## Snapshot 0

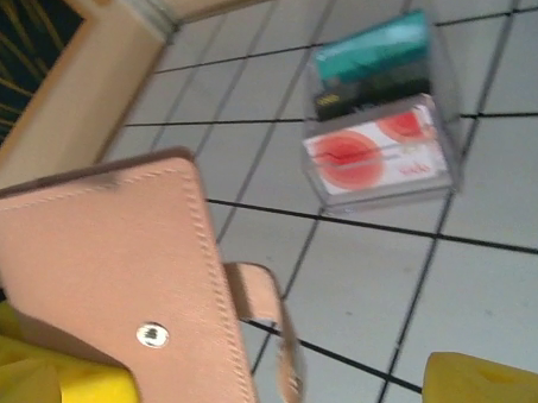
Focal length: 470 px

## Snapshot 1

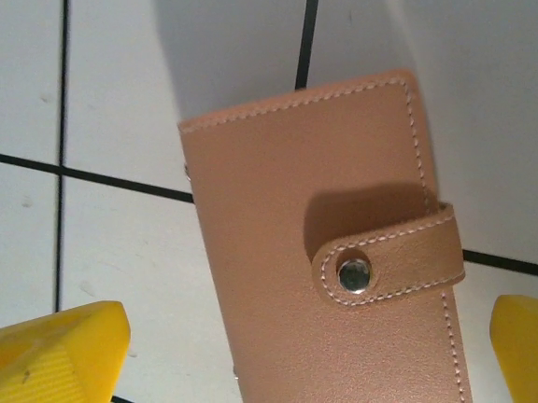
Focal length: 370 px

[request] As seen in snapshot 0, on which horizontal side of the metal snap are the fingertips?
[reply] Right
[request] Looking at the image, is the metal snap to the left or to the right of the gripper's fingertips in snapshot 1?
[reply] Right
